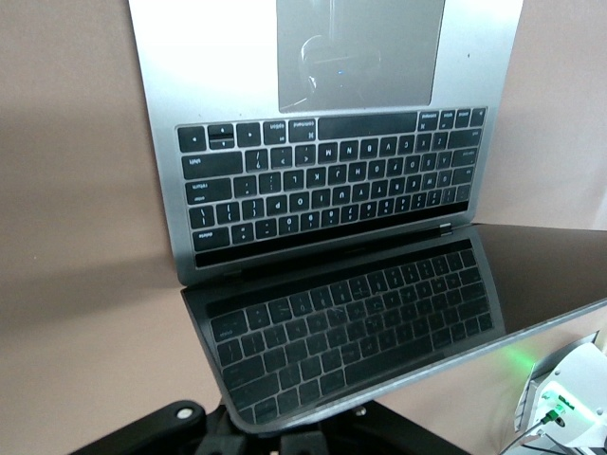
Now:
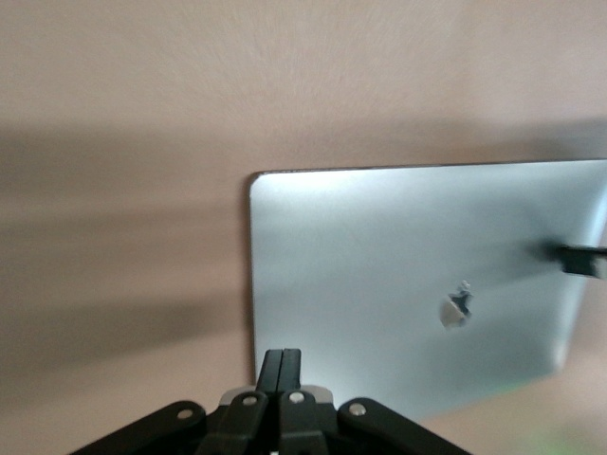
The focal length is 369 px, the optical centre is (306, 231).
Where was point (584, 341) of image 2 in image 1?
[501, 197]
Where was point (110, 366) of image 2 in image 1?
[1, 169]
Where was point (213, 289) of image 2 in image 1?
[105, 91]
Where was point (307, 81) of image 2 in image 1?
out of view
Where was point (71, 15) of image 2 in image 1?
out of view
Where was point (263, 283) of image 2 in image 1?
[157, 88]
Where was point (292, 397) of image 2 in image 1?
on the gripper
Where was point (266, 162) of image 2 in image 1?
out of view
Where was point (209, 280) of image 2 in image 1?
[98, 80]
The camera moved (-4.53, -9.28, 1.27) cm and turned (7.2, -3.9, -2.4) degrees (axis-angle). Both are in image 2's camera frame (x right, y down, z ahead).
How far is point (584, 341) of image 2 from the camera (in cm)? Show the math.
In image 1: (501, 197)
Lens distortion: small
Without the rotation = (501, 197) rotated by (-7.2, 3.9, 2.4) degrees = (534, 252)
Disparity in y = 252 - 341 = -89 px
Pixels from centre = 252 - 231 = 21 px
Depth = (focal length × move down - pixels from centre × move ahead) / disparity = (369 × (-9.28) - 21 × 1.27) / (-89) = (-3424.32 - 26.67) / (-89) = -3450.99 / (-89) = 38.8 cm
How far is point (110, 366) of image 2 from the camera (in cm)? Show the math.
In image 1: (1, 169)
Lens distortion: small
Without the rotation = (1, 169) rotated by (-7.2, 3.9, 2.4) degrees = (47, 207)
Disparity in y = 207 - 366 = -159 px
Pixels from centre = 207 - 231 = -24 px
Depth = (focal length × move down - pixels from centre × move ahead) / disparity = (369 × (-9.28) - (-24) × 1.27) / (-159) = (-3424.32 - (-30.48)) / (-159) = -3393.84 / (-159) = 21.3 cm
